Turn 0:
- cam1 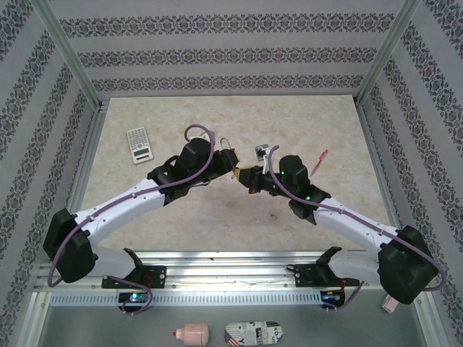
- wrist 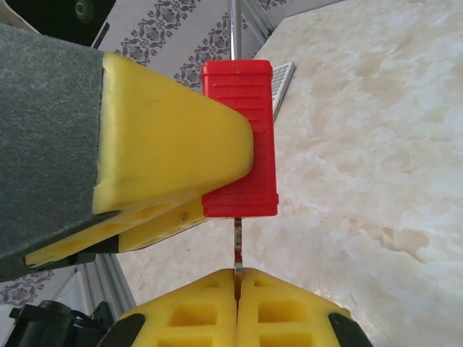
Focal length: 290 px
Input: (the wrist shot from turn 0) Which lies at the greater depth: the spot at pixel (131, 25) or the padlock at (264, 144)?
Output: spot at pixel (131, 25)
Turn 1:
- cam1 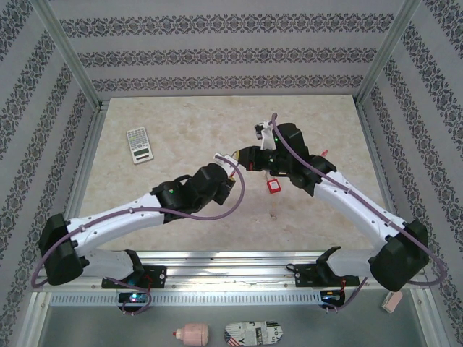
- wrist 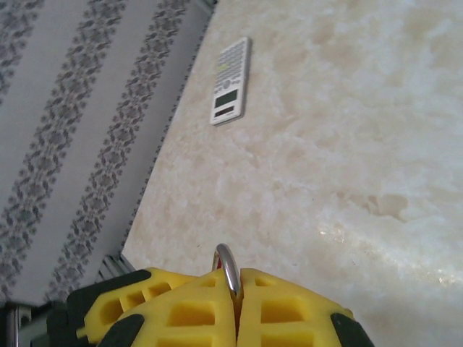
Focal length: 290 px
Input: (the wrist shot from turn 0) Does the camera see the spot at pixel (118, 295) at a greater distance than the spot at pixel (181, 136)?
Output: yes
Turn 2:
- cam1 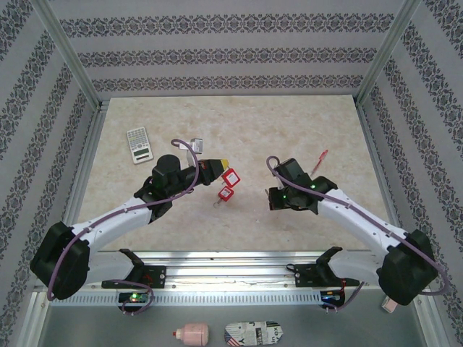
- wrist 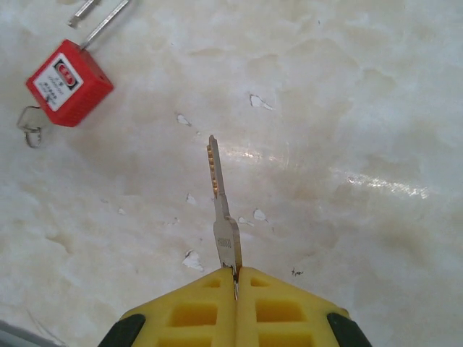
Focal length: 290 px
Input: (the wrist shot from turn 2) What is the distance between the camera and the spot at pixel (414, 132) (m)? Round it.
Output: 0.16
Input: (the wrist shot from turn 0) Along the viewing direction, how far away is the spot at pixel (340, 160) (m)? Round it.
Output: 0.36
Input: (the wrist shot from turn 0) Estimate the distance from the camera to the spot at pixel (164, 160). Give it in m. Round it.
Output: 0.06
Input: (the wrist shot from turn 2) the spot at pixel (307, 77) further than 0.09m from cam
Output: yes
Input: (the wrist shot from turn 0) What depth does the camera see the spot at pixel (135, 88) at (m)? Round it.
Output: 0.06
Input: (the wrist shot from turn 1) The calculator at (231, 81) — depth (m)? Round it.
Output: 0.53
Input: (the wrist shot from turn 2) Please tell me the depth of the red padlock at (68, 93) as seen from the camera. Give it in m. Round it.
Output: 0.19
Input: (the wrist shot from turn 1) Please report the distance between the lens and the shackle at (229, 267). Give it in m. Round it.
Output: 0.08
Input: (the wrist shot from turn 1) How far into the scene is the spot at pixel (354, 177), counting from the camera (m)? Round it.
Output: 0.33
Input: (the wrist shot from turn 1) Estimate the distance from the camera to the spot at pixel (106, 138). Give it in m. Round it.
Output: 0.67
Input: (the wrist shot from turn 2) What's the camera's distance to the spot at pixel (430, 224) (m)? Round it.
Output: 0.16
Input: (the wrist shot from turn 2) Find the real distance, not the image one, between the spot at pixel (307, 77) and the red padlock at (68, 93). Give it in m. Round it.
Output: 0.16
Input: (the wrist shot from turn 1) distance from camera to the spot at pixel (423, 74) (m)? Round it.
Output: 0.31
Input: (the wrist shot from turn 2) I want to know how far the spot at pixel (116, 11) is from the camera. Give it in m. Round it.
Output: 0.20
